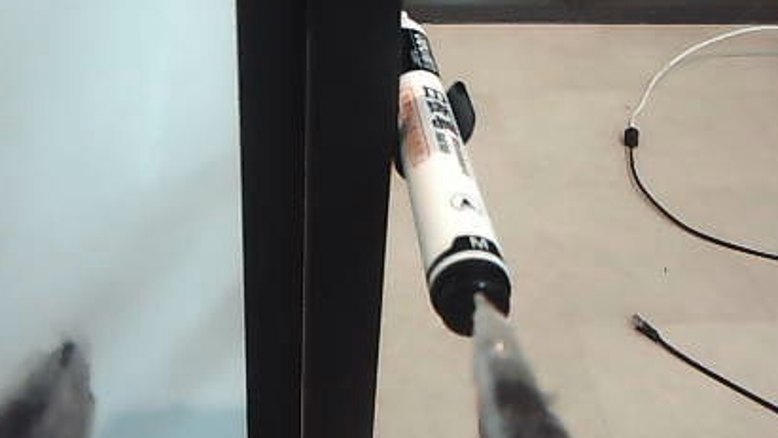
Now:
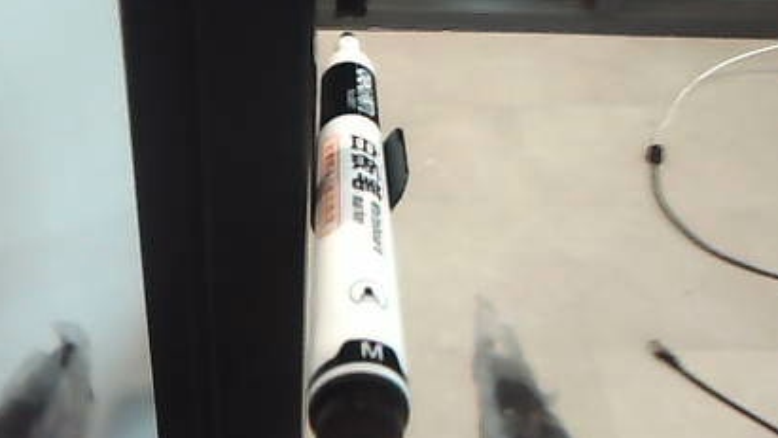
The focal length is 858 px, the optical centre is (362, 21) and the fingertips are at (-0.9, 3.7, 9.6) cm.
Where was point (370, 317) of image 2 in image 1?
[471, 220]
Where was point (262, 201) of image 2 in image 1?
[357, 141]
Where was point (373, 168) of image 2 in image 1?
[446, 112]
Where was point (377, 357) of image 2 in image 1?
[484, 247]
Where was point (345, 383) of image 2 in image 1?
[462, 267]
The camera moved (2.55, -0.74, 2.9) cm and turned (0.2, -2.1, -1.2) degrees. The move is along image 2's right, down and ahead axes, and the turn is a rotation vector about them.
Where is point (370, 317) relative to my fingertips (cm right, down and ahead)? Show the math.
Same point in image 1: (471, 220)
Lens distortion: small
With the camera's turn undone = (471, 220) rotated by (-0.2, 2.1, 1.2) degrees = (499, 227)
Parallax in x = 499 - 370 = 129 px
Pixels from centre = 499 - 362 = 137 px
Depth = (focal length * move right - pixels from centre * move ahead) / parallax = (858 * 2.55 - 137 * 2.9) / 129 = (2187.9 - 397.3) / 129 = 1790.6 / 129 = 13.9 cm
Right of the camera = (x - centre x) * depth / focal length = (370 - 362) * 13.9 / 858 = 0.1 cm
Down from the camera = (y - centre y) * depth / focal length = (317 - 21) * 13.9 / 858 = 4.8 cm
From the fingertips = (right, down, depth) - fingertips = (0.1, 4.8, 13.9) - (-0.9, 3.7, 9.6) = (1.0, 1.1, 4.3) cm
Would closing now pinch that exact spot? no
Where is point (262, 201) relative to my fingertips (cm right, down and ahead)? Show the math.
Same point in image 1: (357, 141)
Lens distortion: small
With the camera's turn undone = (357, 141) rotated by (-0.2, 2.1, 1.2) degrees = (386, 144)
Parallax in x = 386 - 262 = 124 px
Pixels from centre = 386 - 362 = 24 px
Depth = (focal length * move right - pixels from centre * move ahead) / parallax = (858 * 2.55 - 24 * 2.9) / 124 = (2187.9 - 69.6) / 124 = 2118.3 / 124 = 17.1 cm
Right of the camera = (x - centre x) * depth / focal length = (262 - 362) * 17.1 / 858 = -2.0 cm
Down from the camera = (y - centre y) * depth / focal length = (201 - 21) * 17.1 / 858 = 3.6 cm
From the fingertips = (right, down, depth) - fingertips = (-2.0, 3.6, 17.1) - (-0.9, 3.7, 9.6) = (-1.1, -0.1, 7.5) cm
Would closing now pinch that exact spot? no
